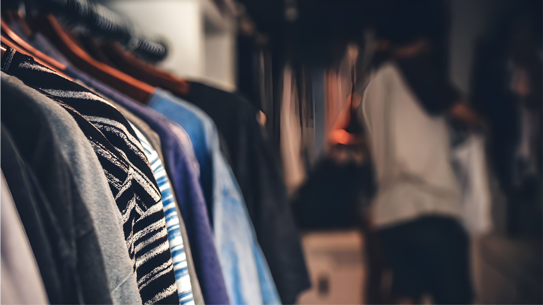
Report the depth value at the dark trousers. Give it in centimeters.

163 centimetres

How much is the distance from the black garment located at column 258, row 186 to the light blue shirt located at column 225, row 207, in centimeters?

15 centimetres

Guess how far the light blue shirt located at column 225, row 207 is from the lens. Give it in centimeters.

74 centimetres

